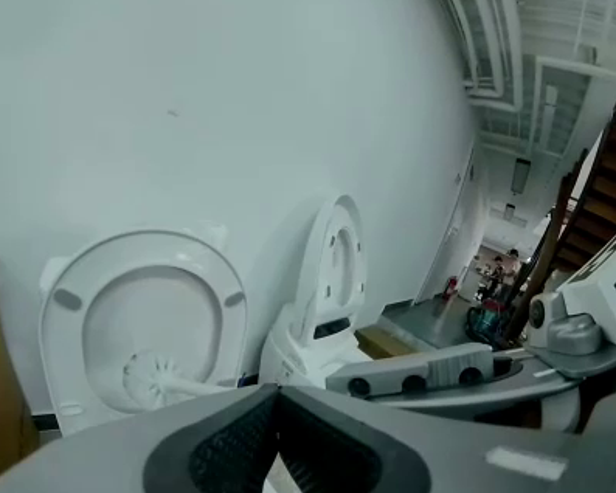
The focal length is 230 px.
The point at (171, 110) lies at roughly 461 millimeters from the camera.
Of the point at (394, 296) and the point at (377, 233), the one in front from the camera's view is the point at (377, 233).
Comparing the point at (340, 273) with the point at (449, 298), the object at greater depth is the point at (449, 298).
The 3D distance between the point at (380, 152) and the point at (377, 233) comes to 457 millimeters.
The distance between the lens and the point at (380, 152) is 1138 millimeters.
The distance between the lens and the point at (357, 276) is 992 millimeters.
